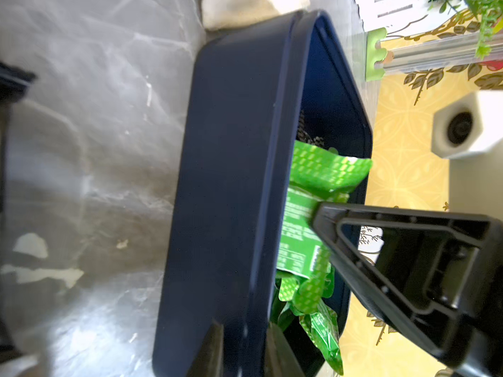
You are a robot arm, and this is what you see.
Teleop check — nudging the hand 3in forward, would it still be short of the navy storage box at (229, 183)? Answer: no
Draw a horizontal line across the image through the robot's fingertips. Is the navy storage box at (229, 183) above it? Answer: Yes.
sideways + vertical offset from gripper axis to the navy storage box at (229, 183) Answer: Needs 0.2in left and 2.0in up to point at the navy storage box at (229, 183).
